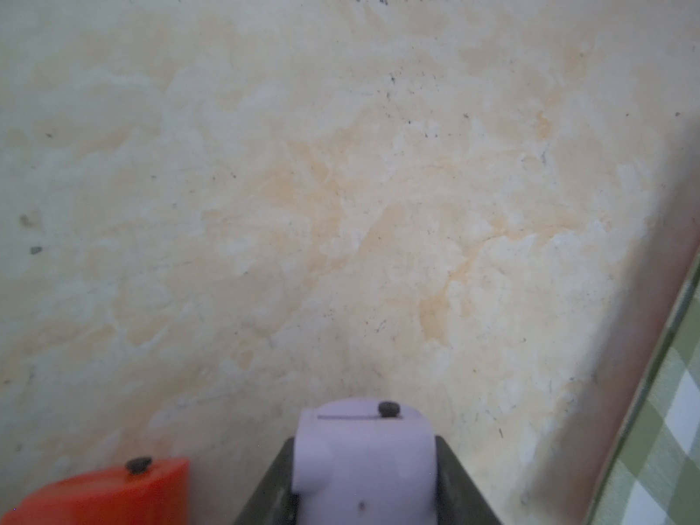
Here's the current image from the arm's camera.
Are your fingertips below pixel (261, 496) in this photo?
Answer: No.
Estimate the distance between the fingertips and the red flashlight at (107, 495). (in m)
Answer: 0.067 m.
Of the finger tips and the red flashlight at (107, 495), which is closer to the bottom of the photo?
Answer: The red flashlight at (107, 495).
